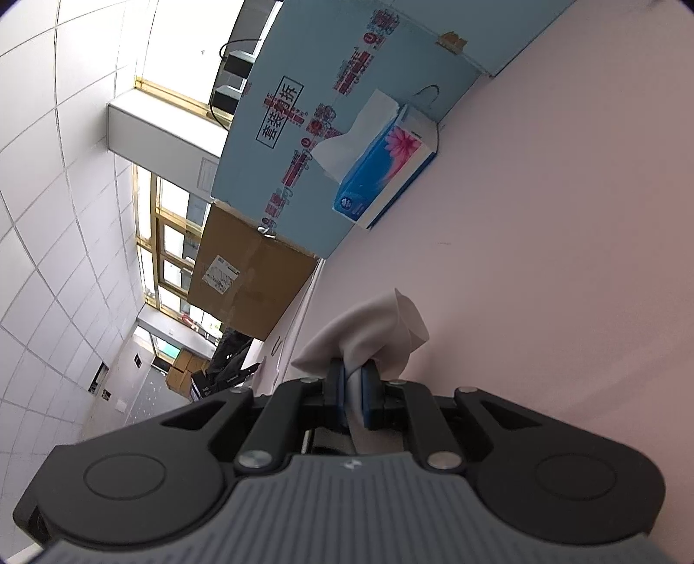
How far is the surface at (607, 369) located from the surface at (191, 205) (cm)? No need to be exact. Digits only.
384
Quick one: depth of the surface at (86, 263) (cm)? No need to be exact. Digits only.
256
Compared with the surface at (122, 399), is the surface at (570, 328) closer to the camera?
Yes
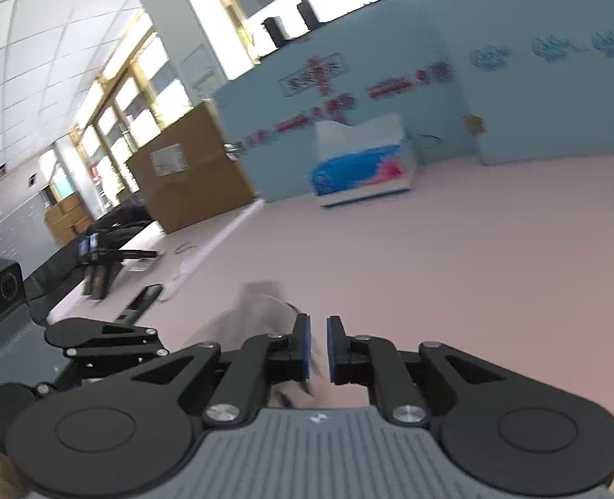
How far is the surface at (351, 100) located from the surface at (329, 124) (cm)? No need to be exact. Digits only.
6
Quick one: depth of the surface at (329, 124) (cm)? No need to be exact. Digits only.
52
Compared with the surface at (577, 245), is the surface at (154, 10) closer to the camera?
No
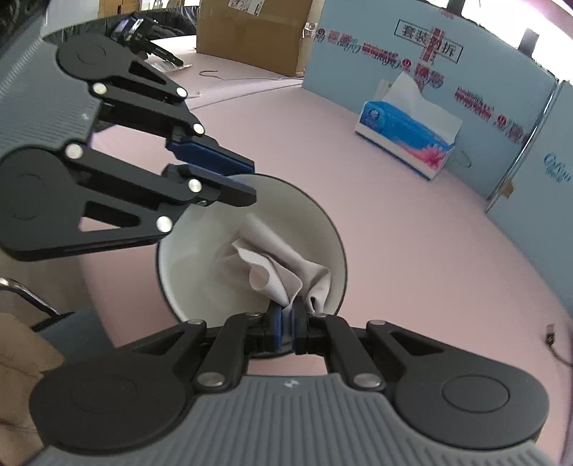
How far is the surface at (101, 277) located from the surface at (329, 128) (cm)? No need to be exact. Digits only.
40
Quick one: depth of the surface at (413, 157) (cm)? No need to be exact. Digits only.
38
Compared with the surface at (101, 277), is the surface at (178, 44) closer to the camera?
No
